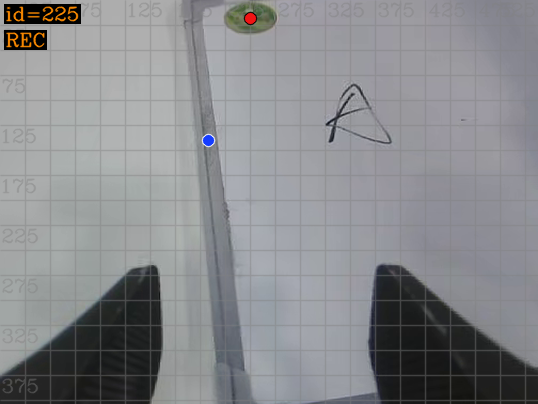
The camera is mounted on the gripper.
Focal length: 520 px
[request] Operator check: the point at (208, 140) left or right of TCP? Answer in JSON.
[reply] {"answer": "left"}
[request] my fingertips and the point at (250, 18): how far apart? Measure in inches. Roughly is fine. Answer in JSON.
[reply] {"answer_in": 14}
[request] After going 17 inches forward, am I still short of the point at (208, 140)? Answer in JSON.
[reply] {"answer": false}
